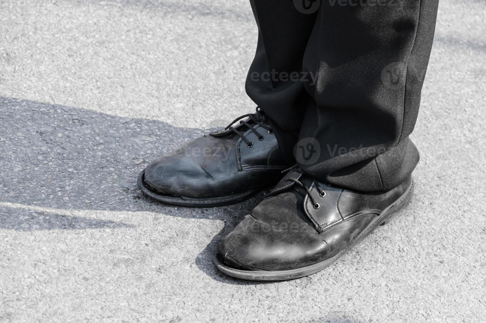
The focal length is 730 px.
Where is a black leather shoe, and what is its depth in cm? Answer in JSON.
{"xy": [305, 228], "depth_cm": 93.4}
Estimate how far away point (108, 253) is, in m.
0.94
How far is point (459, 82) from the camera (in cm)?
136.3
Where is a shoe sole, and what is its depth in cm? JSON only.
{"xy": [327, 261], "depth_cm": 93.9}
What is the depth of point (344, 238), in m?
0.95
